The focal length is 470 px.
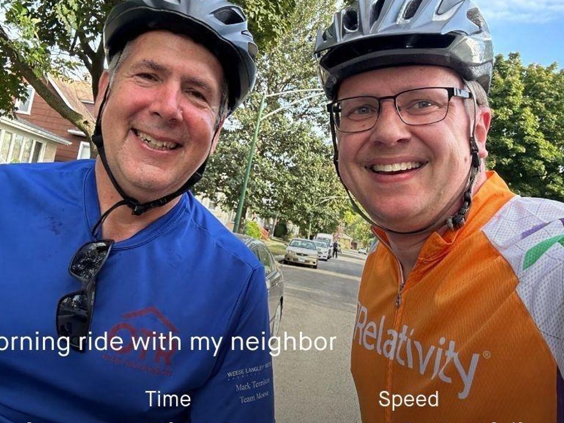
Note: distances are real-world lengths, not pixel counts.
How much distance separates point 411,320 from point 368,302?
45cm

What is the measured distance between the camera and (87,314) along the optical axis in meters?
1.54

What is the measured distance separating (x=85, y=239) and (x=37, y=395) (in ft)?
1.73

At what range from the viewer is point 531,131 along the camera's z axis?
22590 mm

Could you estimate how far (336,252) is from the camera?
6296 centimetres

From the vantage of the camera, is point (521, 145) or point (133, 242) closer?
point (133, 242)

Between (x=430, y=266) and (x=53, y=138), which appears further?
(x=53, y=138)

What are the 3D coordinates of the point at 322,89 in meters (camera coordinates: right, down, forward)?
(0.20, -0.61, 2.33)

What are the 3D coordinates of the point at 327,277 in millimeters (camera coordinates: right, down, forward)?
(2127, 3085, 22722)

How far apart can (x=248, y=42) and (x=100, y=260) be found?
1100mm

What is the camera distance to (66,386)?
1512 millimetres

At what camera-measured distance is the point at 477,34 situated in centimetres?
199

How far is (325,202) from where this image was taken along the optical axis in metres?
33.0

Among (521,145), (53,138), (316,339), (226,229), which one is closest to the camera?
(226,229)

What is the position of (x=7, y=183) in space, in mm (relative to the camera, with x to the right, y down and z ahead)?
(-1062, -110, 1787)

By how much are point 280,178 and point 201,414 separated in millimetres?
22209

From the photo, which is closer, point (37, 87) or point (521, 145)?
point (37, 87)

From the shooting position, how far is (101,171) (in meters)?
1.94

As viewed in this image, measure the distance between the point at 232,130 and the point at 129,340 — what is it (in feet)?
70.4

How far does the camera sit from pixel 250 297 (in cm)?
179

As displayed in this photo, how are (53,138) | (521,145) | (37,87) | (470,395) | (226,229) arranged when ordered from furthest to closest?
(53,138) > (521,145) > (37,87) > (226,229) > (470,395)

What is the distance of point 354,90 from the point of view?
1997 millimetres

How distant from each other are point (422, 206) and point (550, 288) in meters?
0.54
